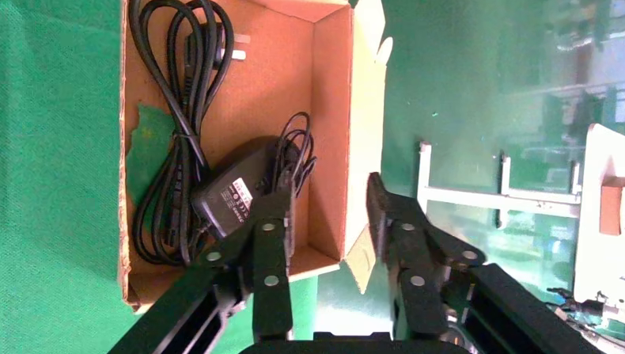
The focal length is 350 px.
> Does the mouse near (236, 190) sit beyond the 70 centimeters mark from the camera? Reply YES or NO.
NO
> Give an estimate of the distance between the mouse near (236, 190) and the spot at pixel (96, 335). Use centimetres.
14.4 centimeters
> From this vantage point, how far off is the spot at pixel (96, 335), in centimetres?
24.5 centimeters
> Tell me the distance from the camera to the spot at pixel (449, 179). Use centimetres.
164.1 centimeters
